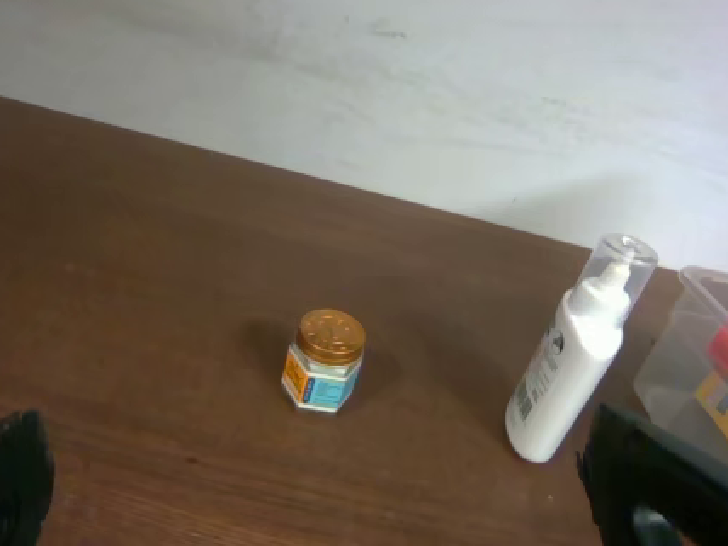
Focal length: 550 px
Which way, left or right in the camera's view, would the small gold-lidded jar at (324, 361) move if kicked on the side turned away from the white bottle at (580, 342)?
Right
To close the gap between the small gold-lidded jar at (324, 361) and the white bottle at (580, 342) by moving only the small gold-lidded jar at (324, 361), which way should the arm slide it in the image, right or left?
Right
